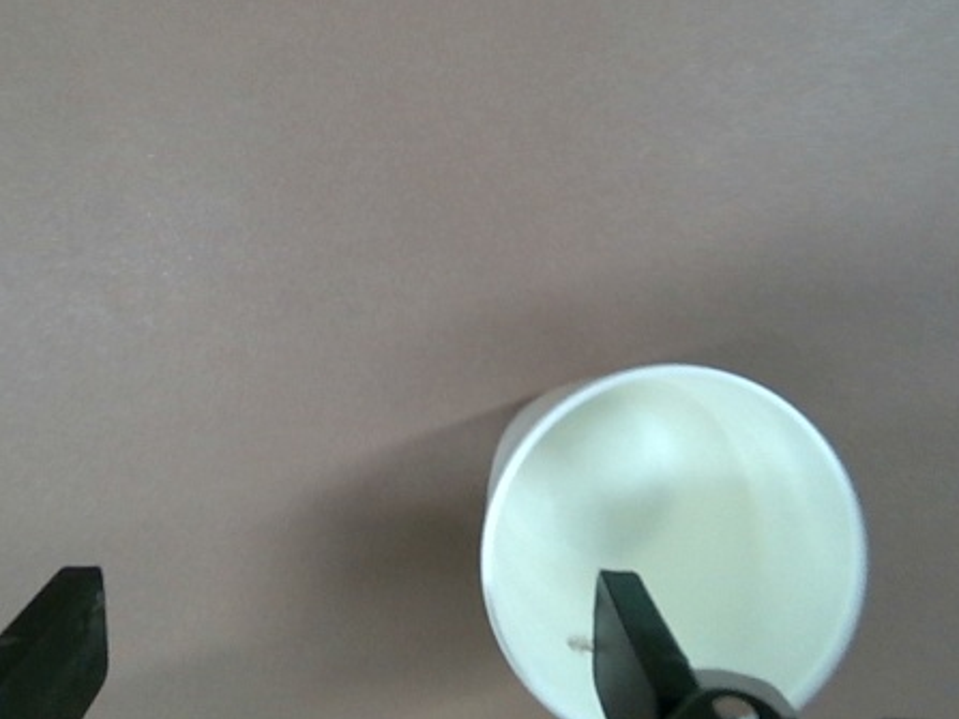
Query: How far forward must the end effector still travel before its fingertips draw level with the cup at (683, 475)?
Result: 73 mm
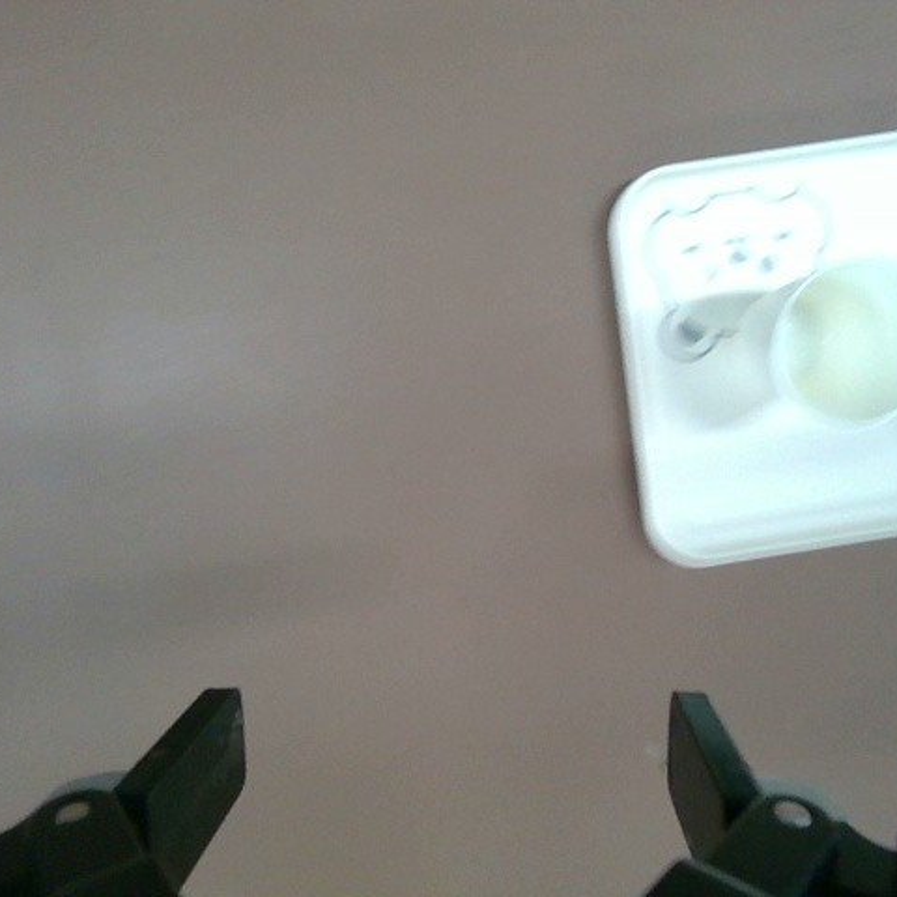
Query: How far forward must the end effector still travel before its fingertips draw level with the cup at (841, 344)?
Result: 255 mm
